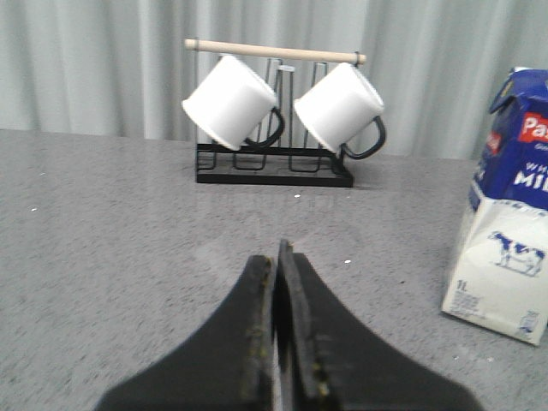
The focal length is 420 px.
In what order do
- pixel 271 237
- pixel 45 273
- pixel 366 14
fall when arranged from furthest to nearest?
1. pixel 366 14
2. pixel 271 237
3. pixel 45 273

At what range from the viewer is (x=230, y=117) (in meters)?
0.51

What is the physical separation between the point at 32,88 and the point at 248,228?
1.615 ft

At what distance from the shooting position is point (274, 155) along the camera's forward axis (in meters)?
0.69

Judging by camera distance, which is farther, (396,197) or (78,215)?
(396,197)

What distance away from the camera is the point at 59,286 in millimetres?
355

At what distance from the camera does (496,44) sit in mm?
720

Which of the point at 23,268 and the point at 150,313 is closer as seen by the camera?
the point at 150,313

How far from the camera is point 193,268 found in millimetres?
392

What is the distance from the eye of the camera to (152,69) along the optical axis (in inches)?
27.11

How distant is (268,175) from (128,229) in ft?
0.76

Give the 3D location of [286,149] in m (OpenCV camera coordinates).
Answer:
(0.020, -0.062, 0.705)

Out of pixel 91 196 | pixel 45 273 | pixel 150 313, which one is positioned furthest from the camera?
pixel 91 196

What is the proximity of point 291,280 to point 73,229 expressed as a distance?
0.41 metres

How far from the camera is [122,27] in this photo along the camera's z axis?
0.68 metres

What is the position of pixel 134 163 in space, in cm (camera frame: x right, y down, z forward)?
(-20.8, -3.3, 62.1)

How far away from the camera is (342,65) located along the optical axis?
0.54m

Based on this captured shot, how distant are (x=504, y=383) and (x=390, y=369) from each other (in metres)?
0.30

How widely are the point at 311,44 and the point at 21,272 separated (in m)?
0.54

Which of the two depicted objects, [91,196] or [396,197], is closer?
[91,196]

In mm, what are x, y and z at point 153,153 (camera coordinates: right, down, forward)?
(-192, -52, 666)

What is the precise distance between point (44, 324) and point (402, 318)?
0.28 metres

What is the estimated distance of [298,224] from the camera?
1.606ft
